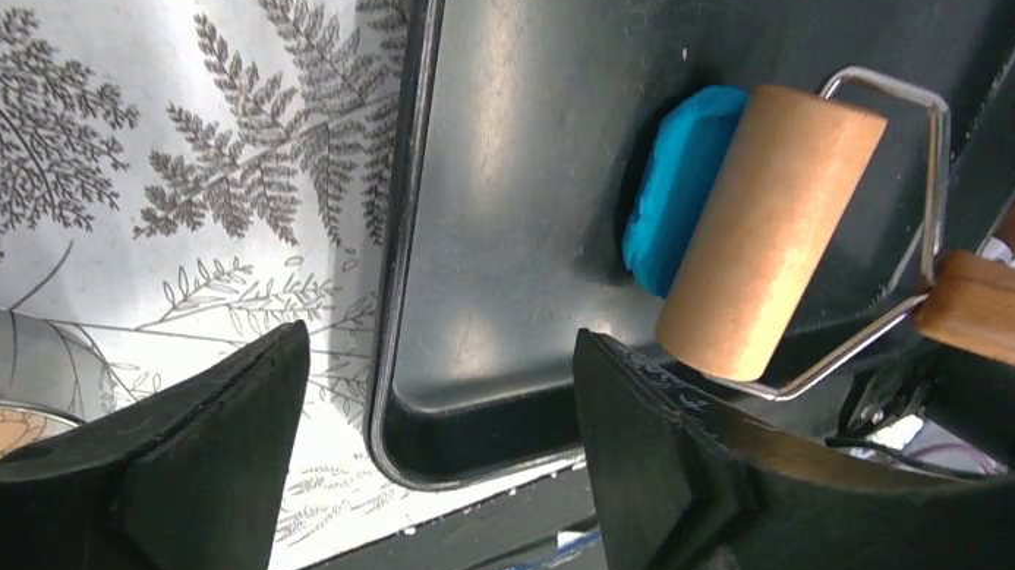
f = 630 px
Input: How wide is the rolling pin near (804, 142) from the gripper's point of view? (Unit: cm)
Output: Just about 3.9cm.
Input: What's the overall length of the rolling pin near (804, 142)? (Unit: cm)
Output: Estimated 9.4cm.
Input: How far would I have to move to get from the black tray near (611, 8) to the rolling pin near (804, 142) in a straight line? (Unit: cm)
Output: I get 7.1cm.
